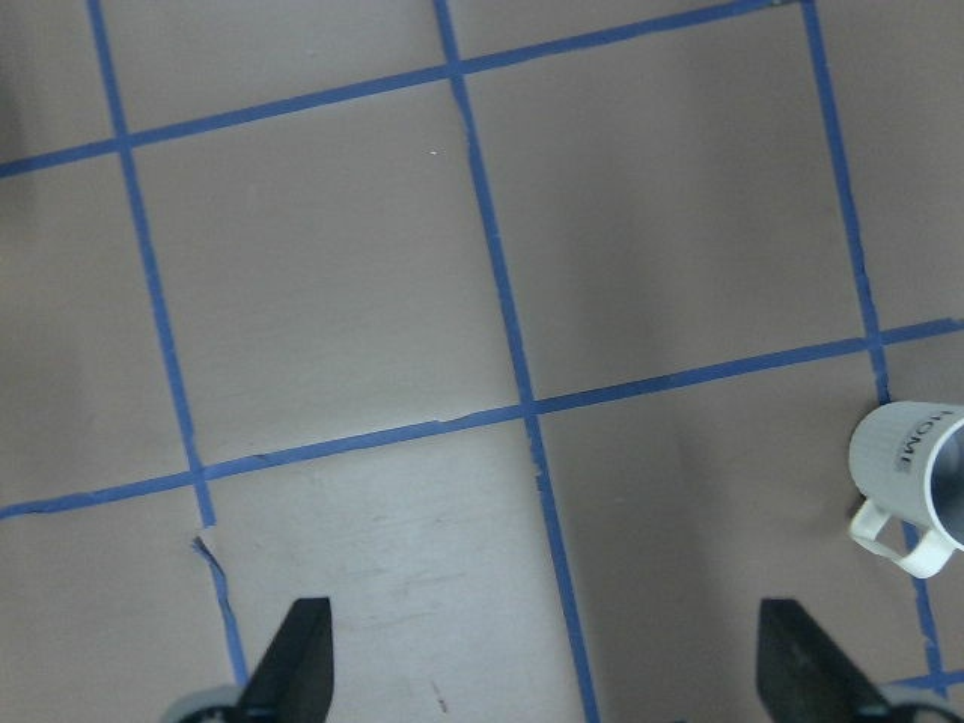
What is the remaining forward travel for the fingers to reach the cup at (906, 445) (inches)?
About 9.9 inches.
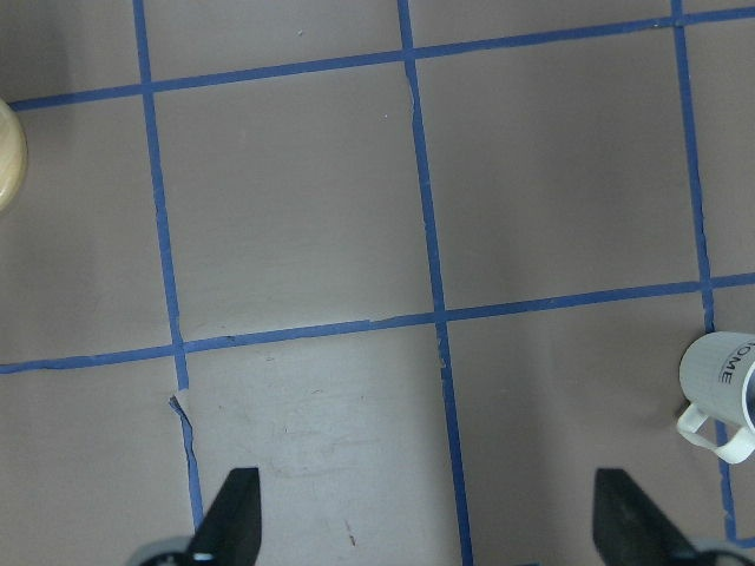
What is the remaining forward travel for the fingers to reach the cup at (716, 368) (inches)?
About 10.8 inches.
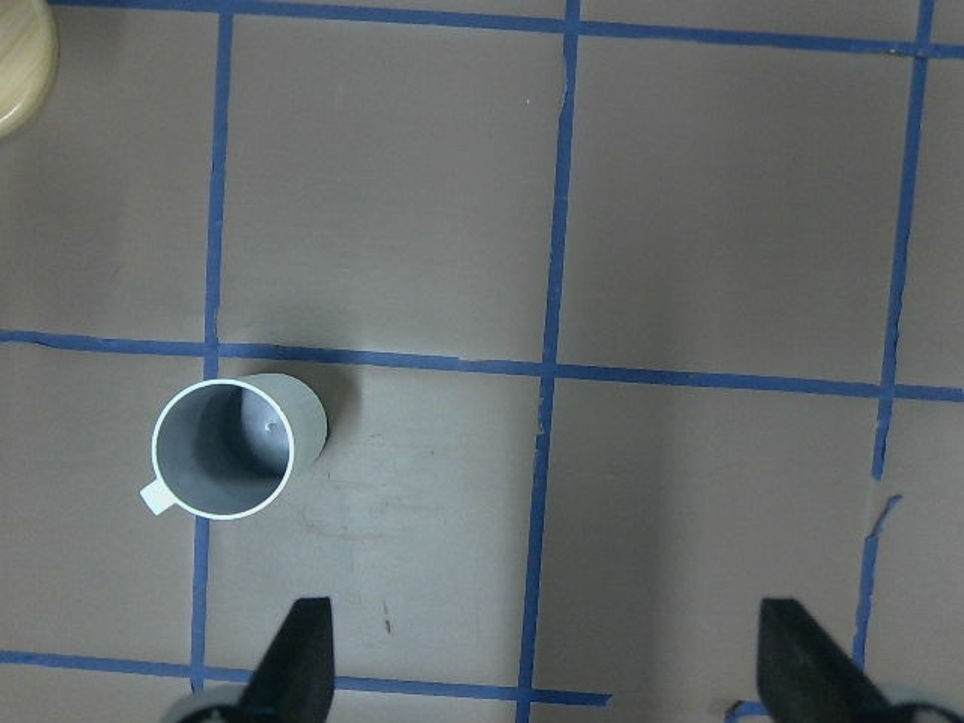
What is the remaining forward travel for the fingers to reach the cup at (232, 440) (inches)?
About 13.3 inches.
